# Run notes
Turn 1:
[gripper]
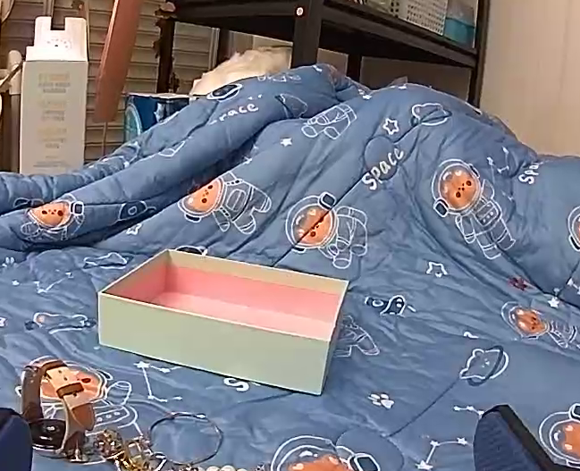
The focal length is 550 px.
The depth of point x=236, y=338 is 0.427 metres.
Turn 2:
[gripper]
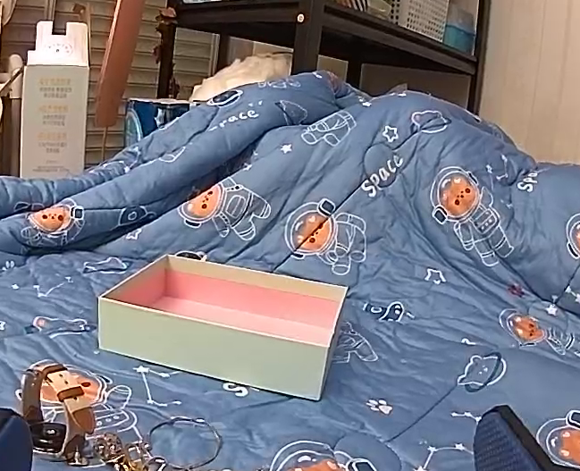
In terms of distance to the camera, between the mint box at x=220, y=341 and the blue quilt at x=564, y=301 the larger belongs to the blue quilt.
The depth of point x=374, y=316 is 0.615 metres.
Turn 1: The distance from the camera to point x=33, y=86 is 0.830 metres.
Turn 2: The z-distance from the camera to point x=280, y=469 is 0.339 metres.
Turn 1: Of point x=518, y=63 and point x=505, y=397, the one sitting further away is point x=518, y=63.
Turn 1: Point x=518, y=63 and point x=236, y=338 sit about 1.404 metres from each other.
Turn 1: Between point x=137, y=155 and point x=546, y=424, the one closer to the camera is point x=546, y=424.
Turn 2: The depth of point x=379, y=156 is 0.709 metres.
